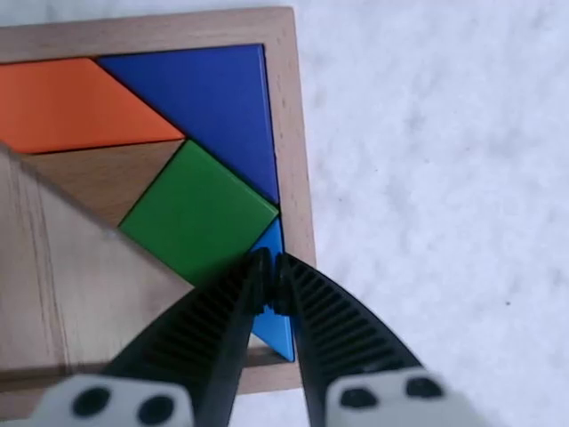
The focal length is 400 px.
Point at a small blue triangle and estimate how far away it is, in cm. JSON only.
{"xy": [276, 324], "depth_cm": 13.6}
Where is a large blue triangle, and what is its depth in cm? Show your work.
Location: (212, 99)
Opposite edges: (185, 134), (258, 44)
Apparent span = sqrt((258 - 185)^2 + (134 - 44)^2) = 116 px
Actual span: about 3.6 cm
Depth = focal length * actual span / apparent span = 400 * 3.6 / 116 = 12.4 cm
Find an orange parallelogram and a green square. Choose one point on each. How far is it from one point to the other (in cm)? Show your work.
Orange parallelogram: pixel (72, 102), depth: about 11.8 cm
Green square: pixel (199, 219), depth: about 12.9 cm
Offset in the image plane: about 4.9 cm
Depth offset = 12.9 - 11.8 = 1.1 cm
Straight-line distance = sqrt(offset in the image plane^2 + depth offset^2) = sqrt(4.9^2 + 1.1^2) = 5.0 cm
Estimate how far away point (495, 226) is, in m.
0.14
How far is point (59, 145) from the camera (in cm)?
12.0
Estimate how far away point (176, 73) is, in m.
0.12
